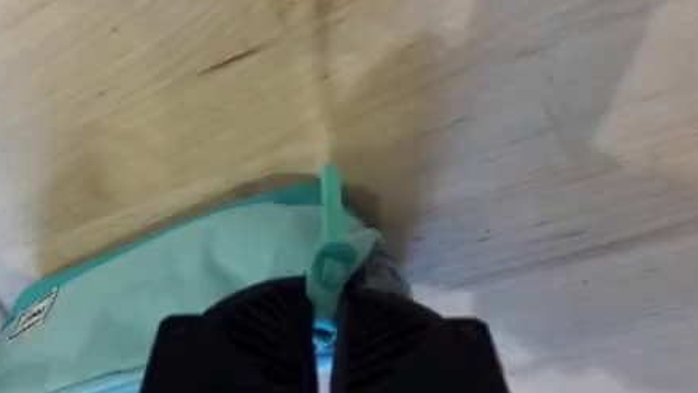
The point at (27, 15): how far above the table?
0.0 cm
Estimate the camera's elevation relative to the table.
25.1 cm
